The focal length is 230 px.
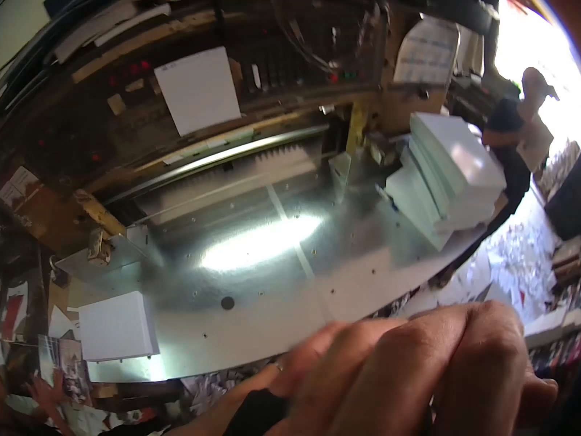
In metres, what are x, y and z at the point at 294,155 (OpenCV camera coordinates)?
(0.022, -0.298, 1.056)

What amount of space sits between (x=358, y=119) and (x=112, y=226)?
853 millimetres

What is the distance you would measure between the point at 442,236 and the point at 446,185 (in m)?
0.196

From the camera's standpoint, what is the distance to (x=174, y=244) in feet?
2.315

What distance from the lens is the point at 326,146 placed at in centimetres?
85.8

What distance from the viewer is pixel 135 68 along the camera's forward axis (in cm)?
24.3

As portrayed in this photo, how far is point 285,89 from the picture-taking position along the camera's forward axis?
1.332 ft

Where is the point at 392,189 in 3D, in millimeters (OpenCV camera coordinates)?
(359, -98, 730)

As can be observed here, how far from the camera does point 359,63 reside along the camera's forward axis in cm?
39.5

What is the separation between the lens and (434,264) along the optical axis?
622mm

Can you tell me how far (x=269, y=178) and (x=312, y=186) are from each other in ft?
1.004

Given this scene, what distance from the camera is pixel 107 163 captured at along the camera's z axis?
348mm

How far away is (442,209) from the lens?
1.762 ft

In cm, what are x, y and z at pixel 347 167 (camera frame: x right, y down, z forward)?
(19.6, -16.9, 73.7)

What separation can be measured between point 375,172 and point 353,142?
0.407 feet

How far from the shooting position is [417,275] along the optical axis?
604mm
